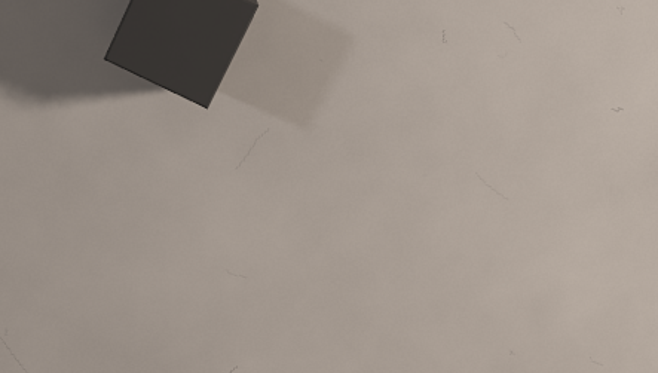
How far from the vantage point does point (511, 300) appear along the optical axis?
1.329ft

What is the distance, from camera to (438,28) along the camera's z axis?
1.223 feet

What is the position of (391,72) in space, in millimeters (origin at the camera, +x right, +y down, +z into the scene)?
(21, -39, 375)

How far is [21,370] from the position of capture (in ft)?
1.285

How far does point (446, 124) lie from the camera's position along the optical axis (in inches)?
15.07

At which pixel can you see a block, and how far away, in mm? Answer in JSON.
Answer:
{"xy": [181, 27], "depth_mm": 328}

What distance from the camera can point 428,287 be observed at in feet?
1.312

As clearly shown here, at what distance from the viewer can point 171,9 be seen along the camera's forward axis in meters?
0.326

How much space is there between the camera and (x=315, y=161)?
38.1cm

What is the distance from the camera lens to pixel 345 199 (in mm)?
387
